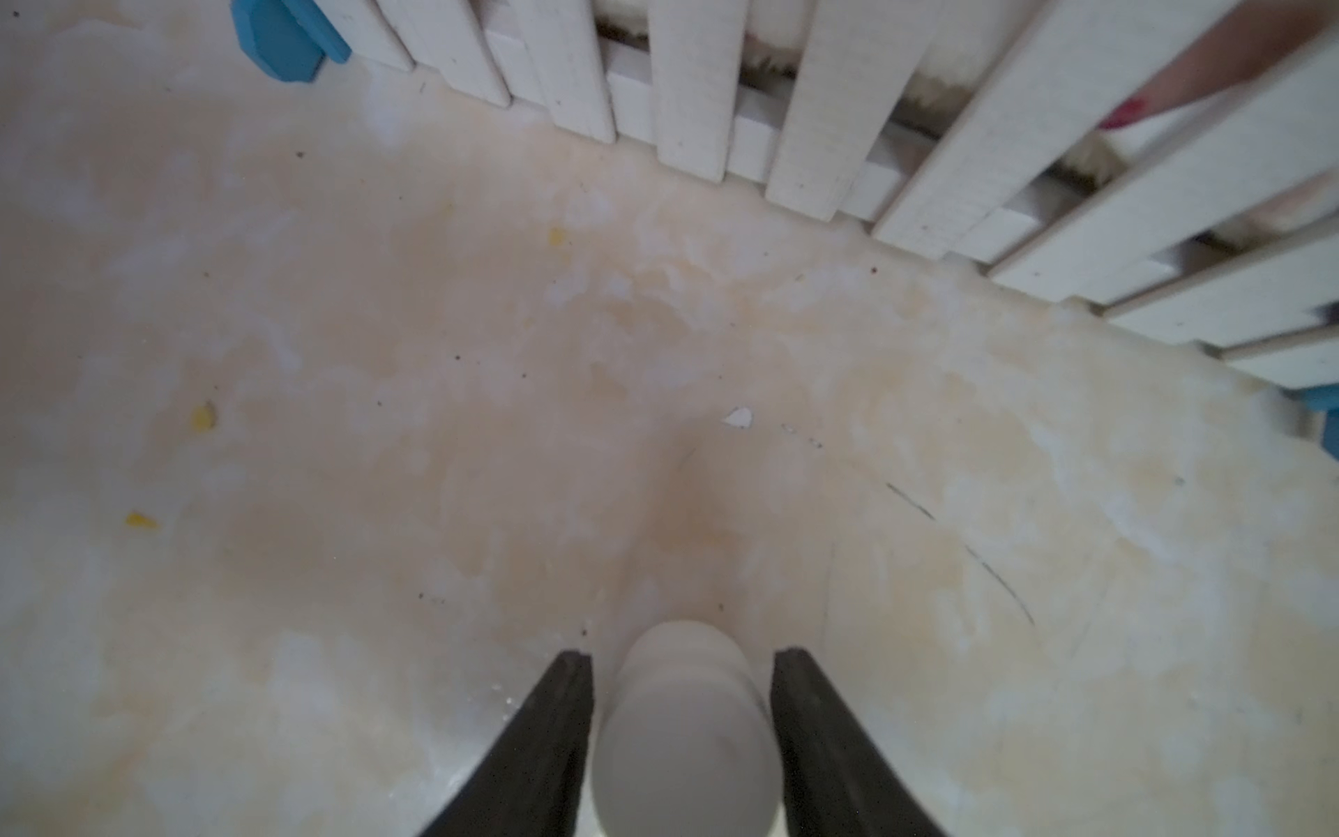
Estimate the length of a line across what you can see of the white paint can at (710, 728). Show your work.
Actual span ≈ 3.0 cm
Edge pixels: (600, 728), (770, 728)
Span in the image = 770 − 600 = 170 px
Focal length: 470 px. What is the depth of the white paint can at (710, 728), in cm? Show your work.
Distance = focal length × actual span ÷ span in the image = 470 × 3.0 ÷ 170 = 8.3 cm
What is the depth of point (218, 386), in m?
0.125
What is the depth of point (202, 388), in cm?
12.5
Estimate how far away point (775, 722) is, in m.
0.091
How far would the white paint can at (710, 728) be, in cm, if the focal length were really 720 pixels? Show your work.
Distance = focal length × actual span ÷ span in the image = 720 × 3.0 ÷ 170 = 12.7 cm
